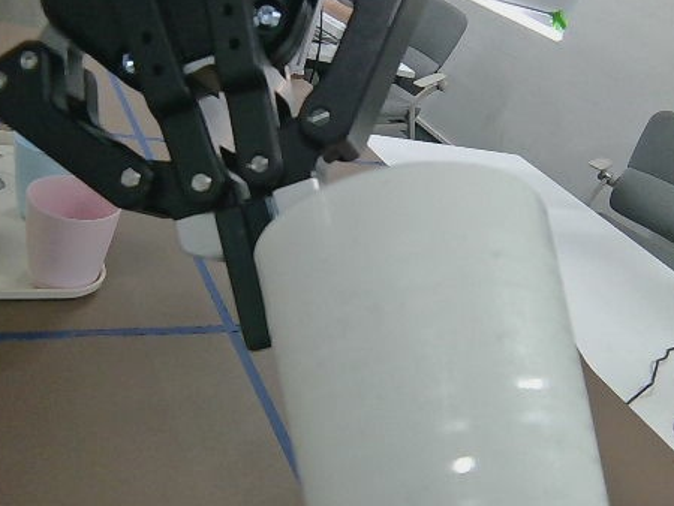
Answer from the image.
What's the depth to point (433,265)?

15.1 centimetres

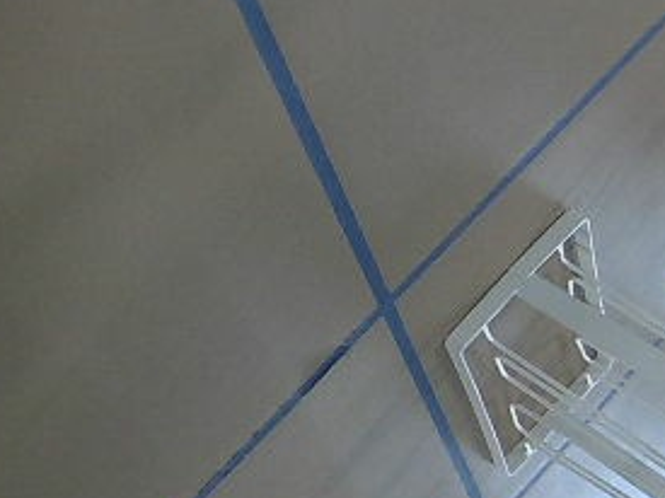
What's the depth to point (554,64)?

69.6 centimetres

